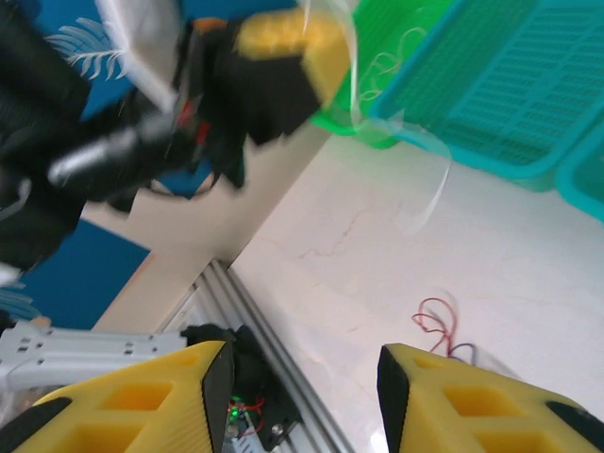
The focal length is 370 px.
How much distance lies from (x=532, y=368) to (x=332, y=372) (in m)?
0.23

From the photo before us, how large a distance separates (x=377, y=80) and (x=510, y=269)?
17.77 inches

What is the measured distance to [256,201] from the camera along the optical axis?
788mm

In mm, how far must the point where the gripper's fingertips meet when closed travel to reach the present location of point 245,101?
154

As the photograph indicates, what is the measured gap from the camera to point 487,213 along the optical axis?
1.491 ft

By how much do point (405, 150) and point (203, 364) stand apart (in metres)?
0.57

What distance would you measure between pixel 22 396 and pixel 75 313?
23.9cm

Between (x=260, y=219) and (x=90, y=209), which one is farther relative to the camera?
(x=260, y=219)

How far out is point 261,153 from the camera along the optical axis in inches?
29.34

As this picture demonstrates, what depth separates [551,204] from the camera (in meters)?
0.41

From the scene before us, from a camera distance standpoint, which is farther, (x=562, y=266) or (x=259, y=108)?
(x=562, y=266)

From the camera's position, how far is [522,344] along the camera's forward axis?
368 millimetres

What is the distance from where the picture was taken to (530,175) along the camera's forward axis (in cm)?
33.6

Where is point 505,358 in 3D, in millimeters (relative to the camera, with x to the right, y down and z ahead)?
(208, 133, 372)

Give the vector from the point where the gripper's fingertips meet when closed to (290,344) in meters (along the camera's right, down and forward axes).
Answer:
(-0.016, 0.145, 0.466)

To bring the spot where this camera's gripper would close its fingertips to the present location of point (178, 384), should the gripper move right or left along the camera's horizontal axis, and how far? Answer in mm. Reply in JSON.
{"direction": "left", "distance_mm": 24}

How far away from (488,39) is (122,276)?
2.442 feet

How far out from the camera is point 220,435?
0.283 feet

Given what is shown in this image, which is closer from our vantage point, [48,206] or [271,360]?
[48,206]

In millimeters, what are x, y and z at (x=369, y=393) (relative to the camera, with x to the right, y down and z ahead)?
(84, 201, 447)

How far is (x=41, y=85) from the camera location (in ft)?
0.63

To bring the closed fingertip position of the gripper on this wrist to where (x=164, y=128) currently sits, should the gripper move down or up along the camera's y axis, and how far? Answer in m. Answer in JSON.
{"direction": "up", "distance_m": 0.089}

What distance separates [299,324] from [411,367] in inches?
19.90

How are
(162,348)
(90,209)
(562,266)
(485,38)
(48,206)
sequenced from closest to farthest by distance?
1. (48,206)
2. (562,266)
3. (162,348)
4. (485,38)
5. (90,209)

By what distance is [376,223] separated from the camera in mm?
561

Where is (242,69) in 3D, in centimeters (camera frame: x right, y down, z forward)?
(-2.9, -7.9, 18.7)

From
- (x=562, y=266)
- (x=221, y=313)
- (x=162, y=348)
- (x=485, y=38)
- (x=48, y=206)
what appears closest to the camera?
(x=48, y=206)
